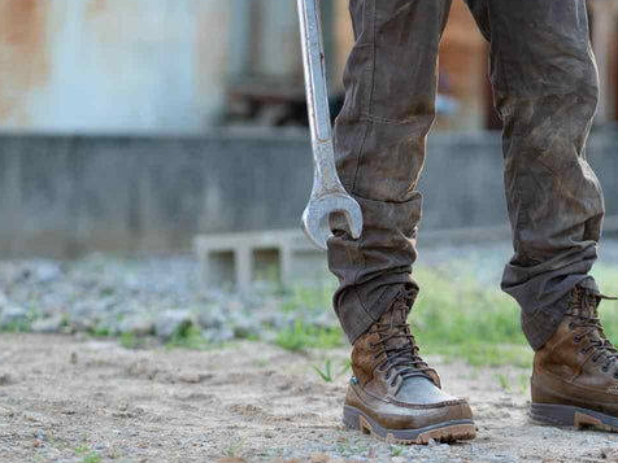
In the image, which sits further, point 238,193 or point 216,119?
point 216,119

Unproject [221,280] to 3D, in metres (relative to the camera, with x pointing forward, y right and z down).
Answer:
(11.31, -0.41, 0.23)

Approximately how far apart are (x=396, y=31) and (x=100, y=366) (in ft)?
7.12

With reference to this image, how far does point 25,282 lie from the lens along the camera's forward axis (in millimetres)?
11135

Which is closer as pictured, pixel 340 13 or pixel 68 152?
pixel 68 152

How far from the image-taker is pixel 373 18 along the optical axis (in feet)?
16.7

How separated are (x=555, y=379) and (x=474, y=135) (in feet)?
35.1

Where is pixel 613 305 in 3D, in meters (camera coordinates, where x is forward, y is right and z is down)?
(9.52, 1.19, 0.29)

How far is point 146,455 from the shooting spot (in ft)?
14.9

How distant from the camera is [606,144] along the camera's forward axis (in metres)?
17.5

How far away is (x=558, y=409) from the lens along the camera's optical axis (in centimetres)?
547

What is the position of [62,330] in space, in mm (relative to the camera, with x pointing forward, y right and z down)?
(8425, -847, 340)

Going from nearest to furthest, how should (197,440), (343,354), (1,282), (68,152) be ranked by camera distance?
(197,440)
(343,354)
(1,282)
(68,152)

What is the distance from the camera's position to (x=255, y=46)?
1914 centimetres

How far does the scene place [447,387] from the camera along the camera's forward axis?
6511 mm

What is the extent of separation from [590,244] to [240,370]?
173cm

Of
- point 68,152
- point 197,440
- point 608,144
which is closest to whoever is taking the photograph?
point 197,440

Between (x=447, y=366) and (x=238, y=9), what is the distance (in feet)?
39.1

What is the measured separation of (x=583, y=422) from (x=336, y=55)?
12422mm

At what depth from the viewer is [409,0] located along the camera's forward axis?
5.08 m

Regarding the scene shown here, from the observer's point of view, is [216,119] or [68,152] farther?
[216,119]

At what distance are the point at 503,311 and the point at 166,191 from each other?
201 inches

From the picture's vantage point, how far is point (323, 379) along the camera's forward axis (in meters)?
6.58
